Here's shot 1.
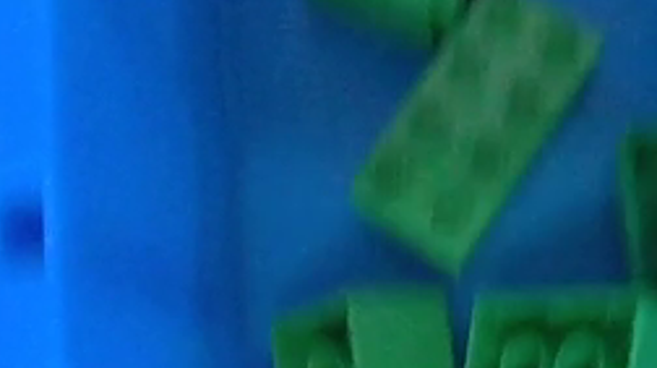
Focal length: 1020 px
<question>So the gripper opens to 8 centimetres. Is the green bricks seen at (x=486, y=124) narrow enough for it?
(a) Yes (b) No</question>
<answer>(a)</answer>
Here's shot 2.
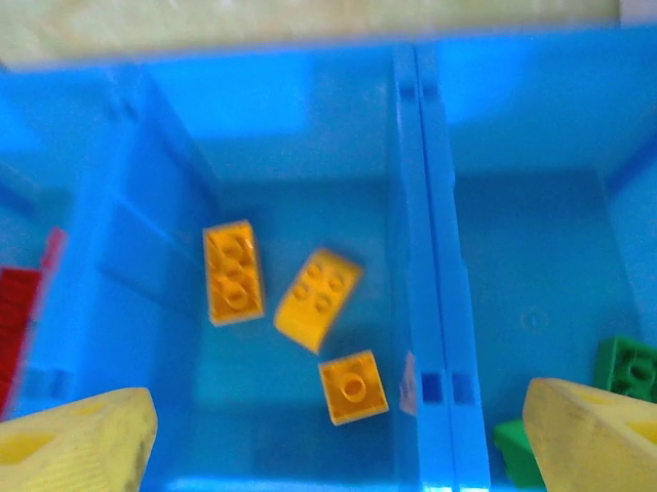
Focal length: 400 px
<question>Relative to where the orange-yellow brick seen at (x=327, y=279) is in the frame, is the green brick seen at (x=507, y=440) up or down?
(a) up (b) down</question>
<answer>(b)</answer>
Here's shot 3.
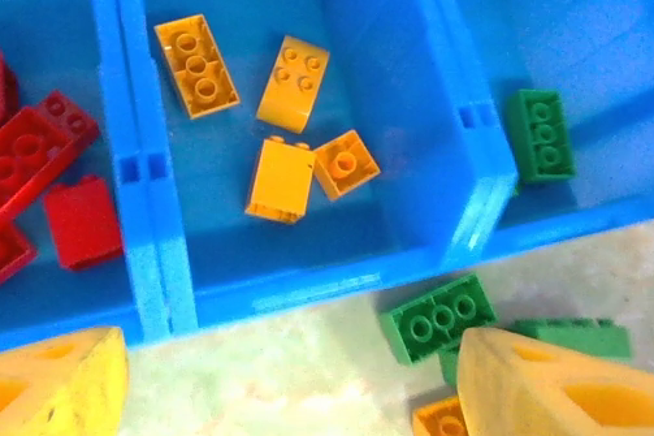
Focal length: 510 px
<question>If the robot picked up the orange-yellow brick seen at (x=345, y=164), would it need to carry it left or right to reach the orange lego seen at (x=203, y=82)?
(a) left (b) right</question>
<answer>(a)</answer>
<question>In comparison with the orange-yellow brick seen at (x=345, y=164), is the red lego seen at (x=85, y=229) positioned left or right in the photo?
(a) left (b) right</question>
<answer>(a)</answer>
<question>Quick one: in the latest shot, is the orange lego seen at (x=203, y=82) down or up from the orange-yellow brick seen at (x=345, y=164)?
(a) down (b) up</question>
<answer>(b)</answer>
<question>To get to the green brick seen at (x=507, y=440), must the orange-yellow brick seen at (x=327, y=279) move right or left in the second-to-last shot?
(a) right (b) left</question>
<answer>(a)</answer>
